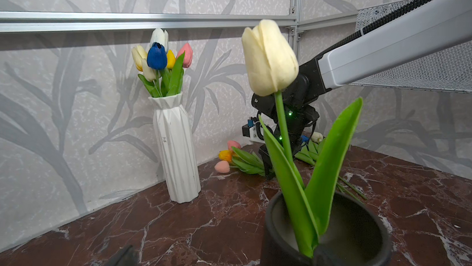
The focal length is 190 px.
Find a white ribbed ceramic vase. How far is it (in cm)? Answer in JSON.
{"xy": [171, 122], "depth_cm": 40.2}
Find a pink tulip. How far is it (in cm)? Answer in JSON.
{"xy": [186, 48], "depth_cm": 40.9}
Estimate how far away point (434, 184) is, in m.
0.458
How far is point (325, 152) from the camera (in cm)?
12.0
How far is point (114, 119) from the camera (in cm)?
49.6
